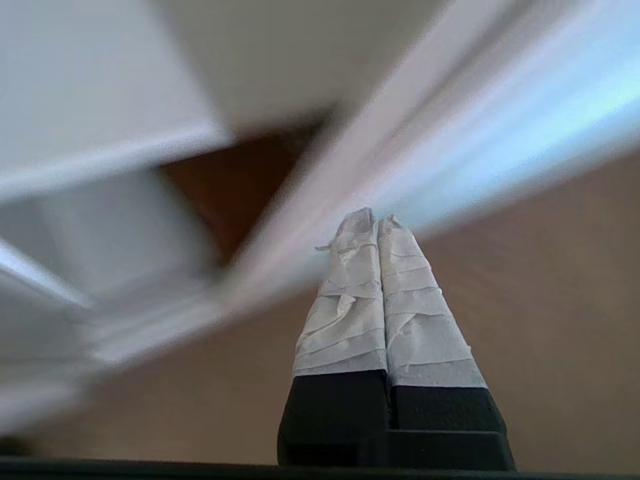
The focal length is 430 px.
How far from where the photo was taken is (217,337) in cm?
78.3

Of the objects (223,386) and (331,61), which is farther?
(223,386)

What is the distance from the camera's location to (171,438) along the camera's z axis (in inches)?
28.27

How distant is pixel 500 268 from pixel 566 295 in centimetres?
19.0

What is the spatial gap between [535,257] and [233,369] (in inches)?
29.60

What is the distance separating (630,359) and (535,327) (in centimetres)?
29.0

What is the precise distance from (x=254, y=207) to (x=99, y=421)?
0.423 meters

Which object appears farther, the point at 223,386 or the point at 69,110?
the point at 223,386

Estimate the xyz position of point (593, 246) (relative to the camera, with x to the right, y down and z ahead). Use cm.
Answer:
(71.2, 1.7, 110.6)

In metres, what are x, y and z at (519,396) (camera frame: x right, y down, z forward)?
(0.431, 0.339, 0.921)

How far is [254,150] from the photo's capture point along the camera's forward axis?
70.0 cm

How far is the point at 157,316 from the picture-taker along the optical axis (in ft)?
2.328

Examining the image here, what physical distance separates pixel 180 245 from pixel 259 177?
19.0cm

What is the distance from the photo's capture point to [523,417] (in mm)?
908

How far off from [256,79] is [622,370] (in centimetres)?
112.5

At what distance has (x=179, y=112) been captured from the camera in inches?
12.18

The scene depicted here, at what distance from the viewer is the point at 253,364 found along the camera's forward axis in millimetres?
792

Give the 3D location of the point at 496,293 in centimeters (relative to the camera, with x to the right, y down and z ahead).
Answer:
(40.4, 12.2, 98.3)

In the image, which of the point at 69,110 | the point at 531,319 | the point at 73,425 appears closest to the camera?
the point at 69,110

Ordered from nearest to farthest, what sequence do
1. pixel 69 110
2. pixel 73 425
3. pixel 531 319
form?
pixel 69 110
pixel 73 425
pixel 531 319

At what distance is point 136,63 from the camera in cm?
31.0

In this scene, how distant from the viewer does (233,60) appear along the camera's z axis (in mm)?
336

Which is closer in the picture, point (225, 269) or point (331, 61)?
point (331, 61)
